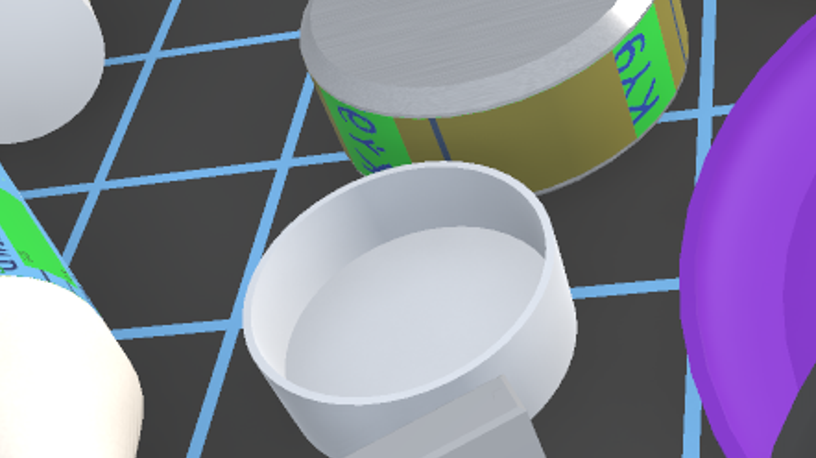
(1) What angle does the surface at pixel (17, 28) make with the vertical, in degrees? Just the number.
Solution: 0
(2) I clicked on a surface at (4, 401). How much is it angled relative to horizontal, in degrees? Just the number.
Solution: 33
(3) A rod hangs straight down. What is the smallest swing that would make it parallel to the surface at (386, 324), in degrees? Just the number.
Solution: 90
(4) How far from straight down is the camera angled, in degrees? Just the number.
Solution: 49
